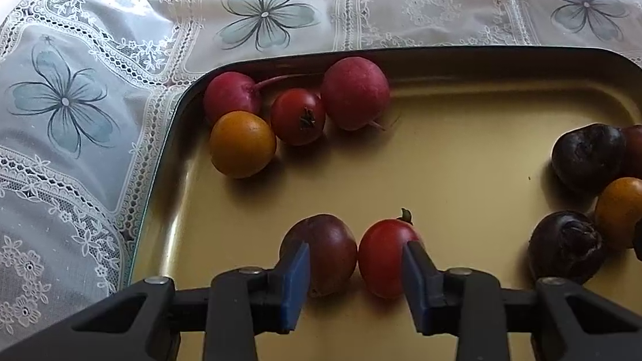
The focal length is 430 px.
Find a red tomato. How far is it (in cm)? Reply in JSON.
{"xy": [381, 244], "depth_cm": 19.3}
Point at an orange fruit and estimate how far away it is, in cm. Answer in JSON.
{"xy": [244, 143], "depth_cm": 22.9}
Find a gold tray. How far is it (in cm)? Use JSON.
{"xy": [474, 120], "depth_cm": 26.4}
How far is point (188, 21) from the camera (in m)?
0.33
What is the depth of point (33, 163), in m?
0.18
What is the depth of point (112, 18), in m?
0.28
